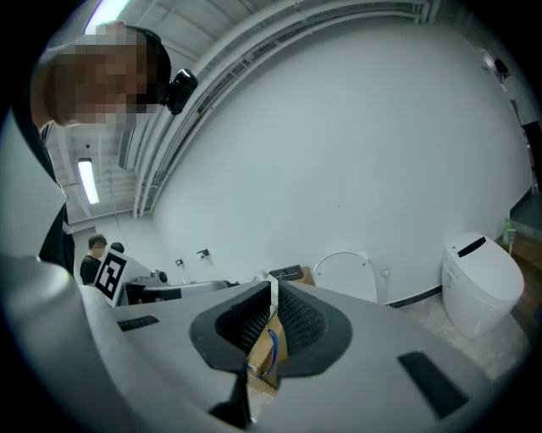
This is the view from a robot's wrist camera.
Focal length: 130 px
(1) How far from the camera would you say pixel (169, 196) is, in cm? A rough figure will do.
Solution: About 187 centimeters.
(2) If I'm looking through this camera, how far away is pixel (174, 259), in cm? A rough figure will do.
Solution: About 226 centimeters.
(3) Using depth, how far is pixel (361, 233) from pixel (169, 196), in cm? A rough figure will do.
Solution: About 274 centimeters.
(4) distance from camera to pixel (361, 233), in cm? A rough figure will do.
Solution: About 81 centimeters.
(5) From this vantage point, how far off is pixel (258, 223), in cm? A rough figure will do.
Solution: About 116 centimeters.
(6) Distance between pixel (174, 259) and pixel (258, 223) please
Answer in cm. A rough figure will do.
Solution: About 243 centimeters.
